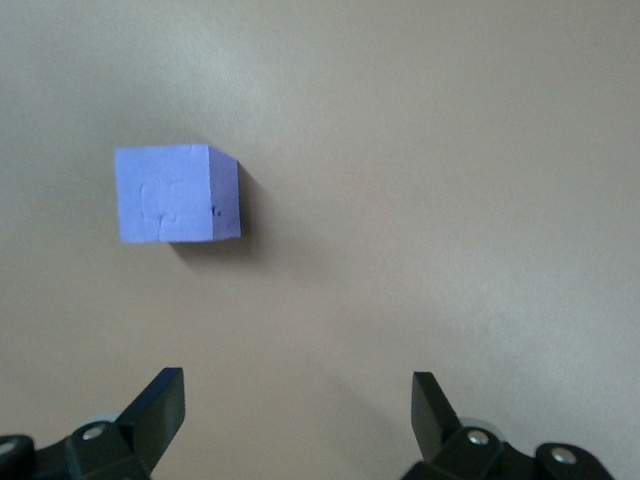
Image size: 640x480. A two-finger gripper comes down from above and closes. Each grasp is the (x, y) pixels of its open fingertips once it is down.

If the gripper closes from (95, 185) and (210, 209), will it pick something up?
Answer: No

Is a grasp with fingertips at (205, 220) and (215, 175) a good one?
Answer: No

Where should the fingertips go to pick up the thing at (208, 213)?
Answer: [[181, 133], [199, 259]]

